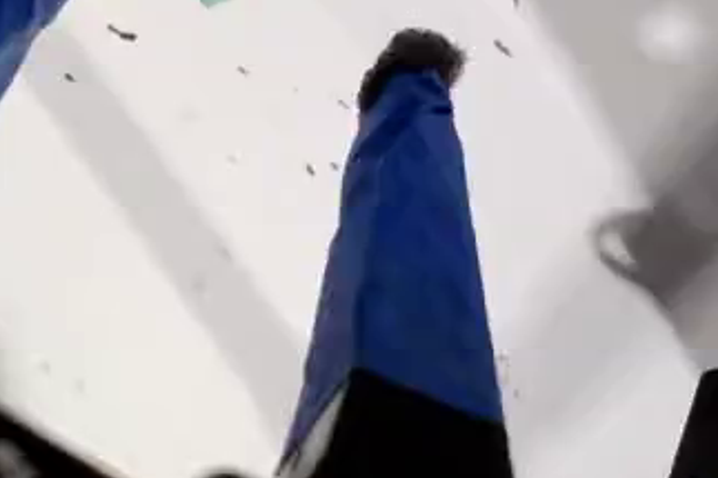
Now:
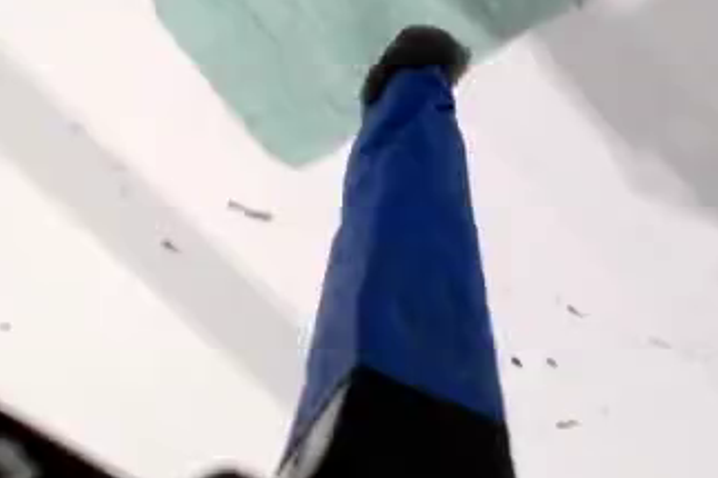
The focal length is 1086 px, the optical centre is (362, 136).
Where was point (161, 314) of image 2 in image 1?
[55, 156]
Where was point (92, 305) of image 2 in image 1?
[6, 153]
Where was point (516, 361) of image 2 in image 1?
[309, 171]
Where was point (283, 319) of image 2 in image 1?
[143, 148]
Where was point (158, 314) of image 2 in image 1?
[53, 157]
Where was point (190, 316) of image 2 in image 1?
[76, 156]
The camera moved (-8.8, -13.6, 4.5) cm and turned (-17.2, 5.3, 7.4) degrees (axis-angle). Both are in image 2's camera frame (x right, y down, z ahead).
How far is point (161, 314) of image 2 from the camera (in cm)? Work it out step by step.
Same point in image 1: (55, 156)
Lens distortion: small
Corrected for the turn = (55, 156) rotated by (17.2, -5.3, -7.4) degrees = (-87, -132)
Shift in y = -132 - 314 = -446 px
Pixels from centre = -132 - 136 = -268 px
Depth = (focal length · move down - pixels from centre · move ahead) / shift = (1086 · (-13.6) - (-268) · 4.5) / (-446) = (-14769.6 - (-1206)) / (-446) = -13563.6 / (-446) = 30.4 cm
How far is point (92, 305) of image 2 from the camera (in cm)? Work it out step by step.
Same point in image 1: (6, 153)
Lens distortion: small
Corrected for the turn = (6, 153) rotated by (17.2, -5.3, -7.4) degrees = (-141, -129)
Shift in y = -129 - 305 = -434 px
Pixels from centre = -129 - 136 = -265 px
Depth = (focal length · move down - pixels from centre · move ahead) / shift = (1086 · (-13.6) - (-265) · 4.5) / (-434) = (-14769.6 - (-1192.5)) / (-434) = -13577.1 / (-434) = 31.3 cm
